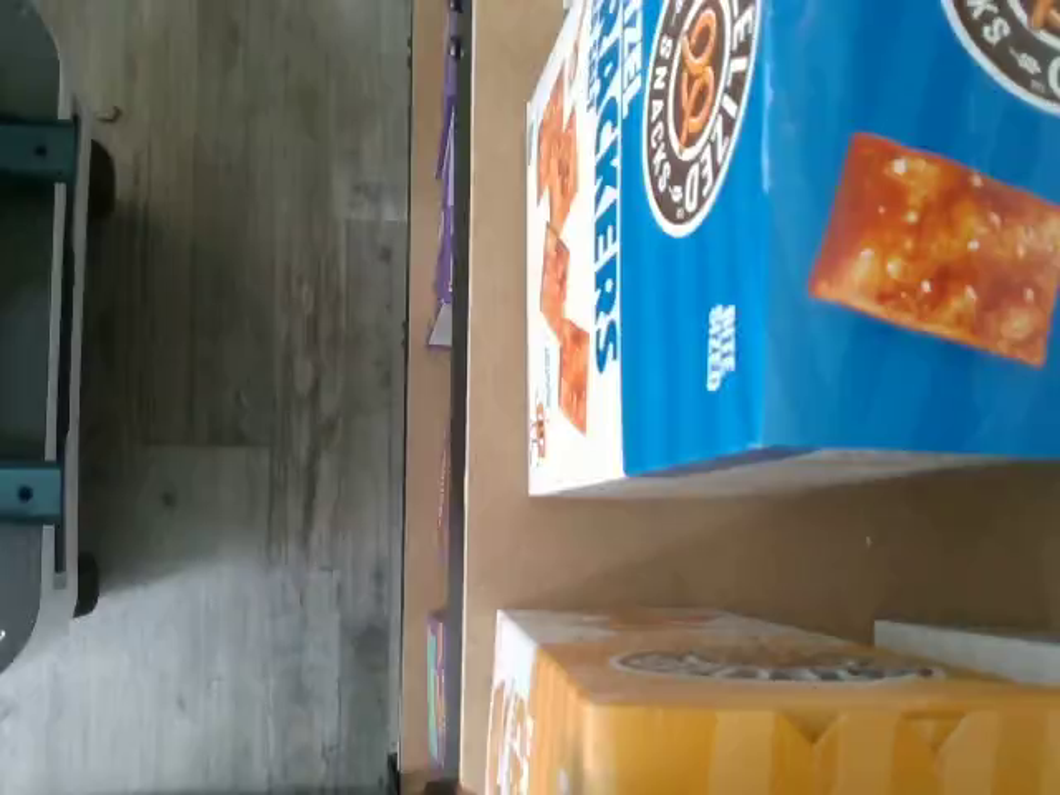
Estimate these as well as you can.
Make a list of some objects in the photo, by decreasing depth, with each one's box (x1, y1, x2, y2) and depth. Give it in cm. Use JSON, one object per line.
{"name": "gray cart", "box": [0, 0, 113, 671], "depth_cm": 68.9}
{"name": "blue cracker box", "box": [527, 0, 1060, 494], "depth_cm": 14.1}

